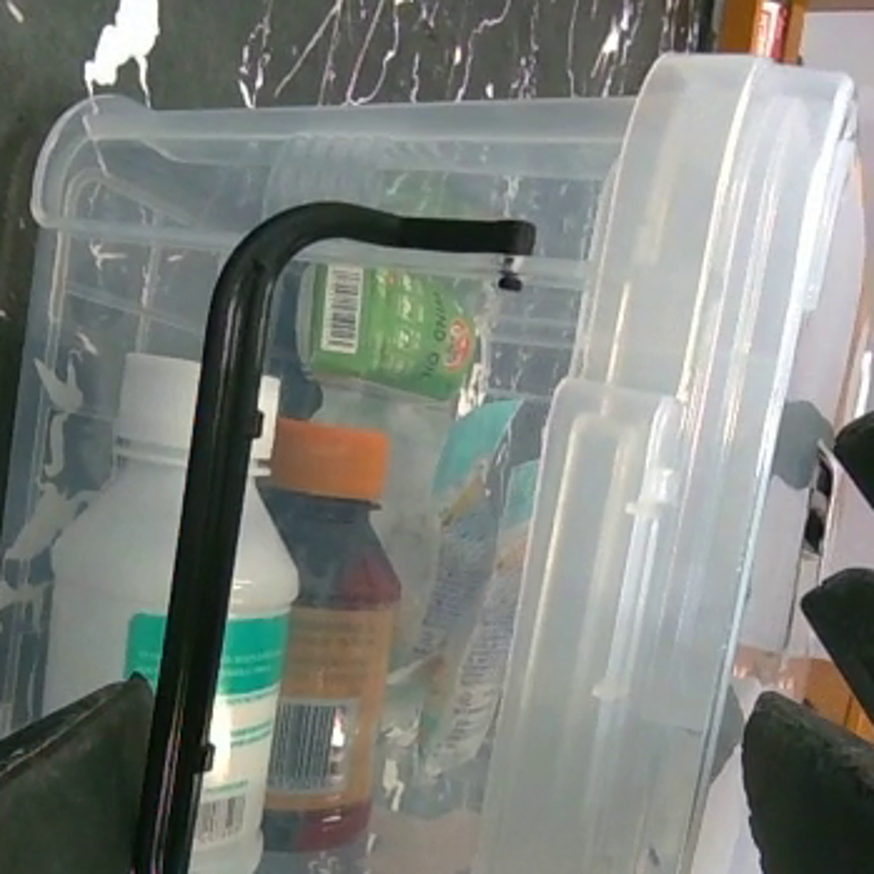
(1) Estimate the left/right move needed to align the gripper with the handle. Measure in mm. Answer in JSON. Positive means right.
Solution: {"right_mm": -26}
